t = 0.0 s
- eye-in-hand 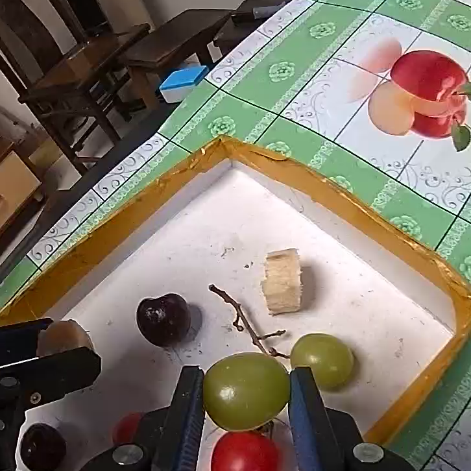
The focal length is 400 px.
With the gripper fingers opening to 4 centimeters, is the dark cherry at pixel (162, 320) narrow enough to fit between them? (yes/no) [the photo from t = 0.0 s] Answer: Yes
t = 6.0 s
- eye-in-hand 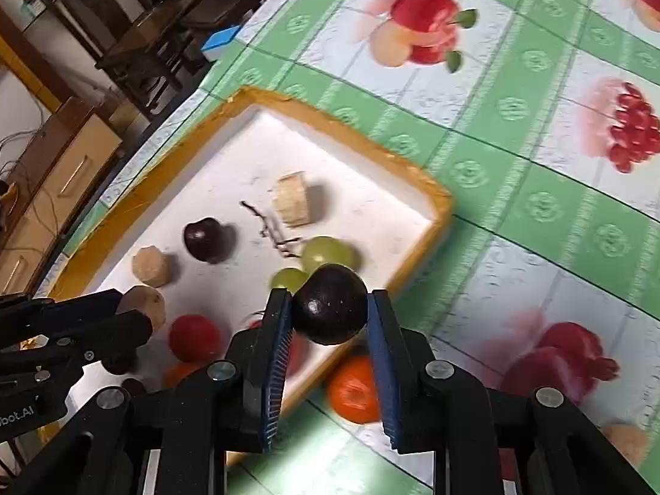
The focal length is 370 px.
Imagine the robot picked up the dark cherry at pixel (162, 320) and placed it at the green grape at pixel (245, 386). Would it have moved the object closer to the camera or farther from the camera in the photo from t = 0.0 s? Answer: closer
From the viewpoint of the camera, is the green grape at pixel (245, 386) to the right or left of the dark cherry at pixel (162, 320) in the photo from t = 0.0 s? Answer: right
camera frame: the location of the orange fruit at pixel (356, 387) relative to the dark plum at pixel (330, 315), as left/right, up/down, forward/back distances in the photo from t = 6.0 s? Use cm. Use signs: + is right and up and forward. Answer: [1.2, -4.8, 4.1]
